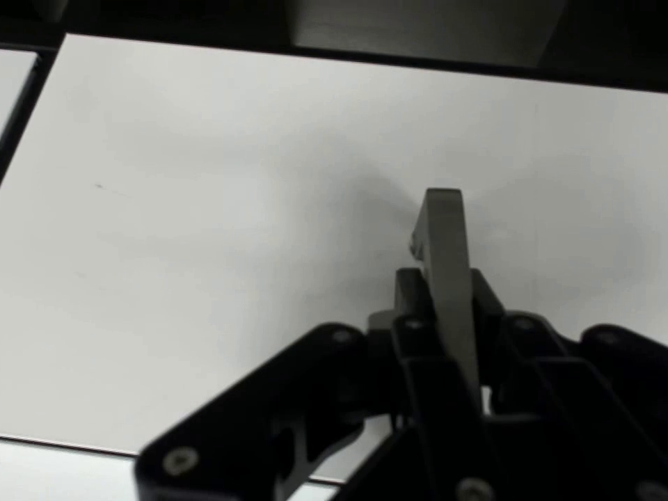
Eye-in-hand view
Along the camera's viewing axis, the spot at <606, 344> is 11.7 centimetres out.
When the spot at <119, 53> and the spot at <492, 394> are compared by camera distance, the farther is the spot at <119, 53>.
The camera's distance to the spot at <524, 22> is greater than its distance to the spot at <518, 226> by 41.1 centimetres.
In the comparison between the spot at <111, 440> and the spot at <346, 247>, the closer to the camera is the spot at <111, 440>.
